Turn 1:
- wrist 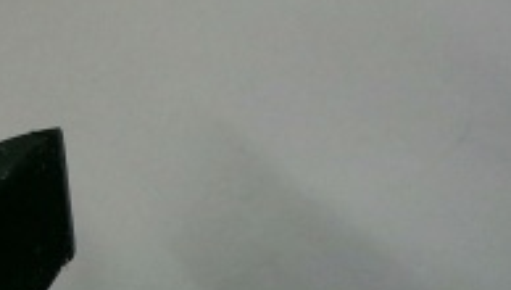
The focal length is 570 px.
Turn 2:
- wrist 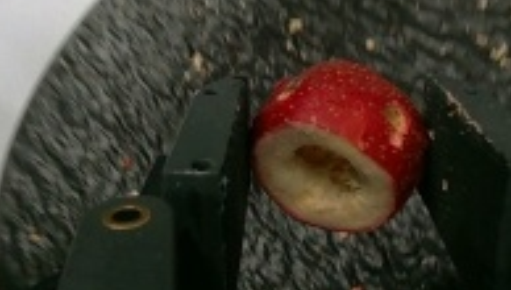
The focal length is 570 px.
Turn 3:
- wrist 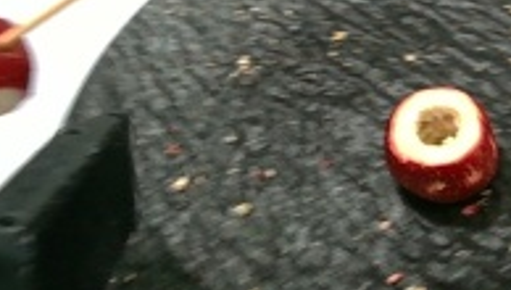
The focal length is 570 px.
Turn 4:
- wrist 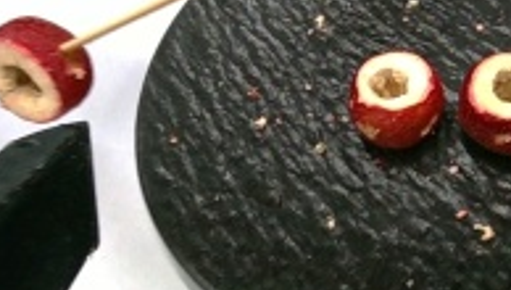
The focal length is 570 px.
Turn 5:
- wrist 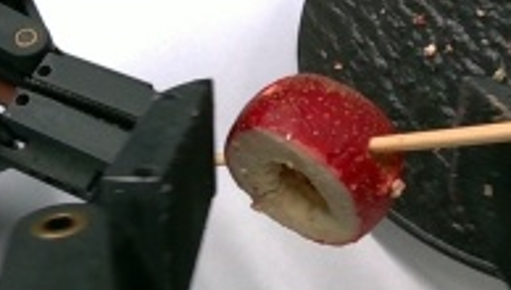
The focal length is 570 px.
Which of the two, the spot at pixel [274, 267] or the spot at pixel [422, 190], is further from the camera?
spot at pixel [274, 267]
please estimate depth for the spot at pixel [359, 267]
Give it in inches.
6.9
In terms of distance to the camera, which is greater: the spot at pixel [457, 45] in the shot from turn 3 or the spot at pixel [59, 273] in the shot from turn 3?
spot at pixel [457, 45] in the shot from turn 3
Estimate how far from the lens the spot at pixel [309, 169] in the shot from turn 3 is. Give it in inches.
7.2
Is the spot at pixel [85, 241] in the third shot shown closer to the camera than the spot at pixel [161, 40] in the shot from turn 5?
Yes.
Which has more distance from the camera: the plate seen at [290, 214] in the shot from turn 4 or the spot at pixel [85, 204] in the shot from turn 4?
plate seen at [290, 214] in the shot from turn 4
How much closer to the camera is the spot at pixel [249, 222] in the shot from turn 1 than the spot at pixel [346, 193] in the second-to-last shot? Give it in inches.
2.4
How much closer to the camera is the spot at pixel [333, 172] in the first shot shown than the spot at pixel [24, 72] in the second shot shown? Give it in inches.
5.9
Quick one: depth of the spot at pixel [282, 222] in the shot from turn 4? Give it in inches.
7.2
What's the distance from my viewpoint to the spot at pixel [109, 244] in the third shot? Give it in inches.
3.5
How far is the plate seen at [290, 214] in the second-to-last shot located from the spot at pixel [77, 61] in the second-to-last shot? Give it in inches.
3.1
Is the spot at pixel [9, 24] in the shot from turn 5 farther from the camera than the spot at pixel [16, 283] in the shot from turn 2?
No.
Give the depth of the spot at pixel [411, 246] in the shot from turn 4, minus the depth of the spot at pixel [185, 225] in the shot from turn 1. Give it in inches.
1.5
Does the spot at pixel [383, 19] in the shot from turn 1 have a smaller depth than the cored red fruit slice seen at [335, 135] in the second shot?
No.
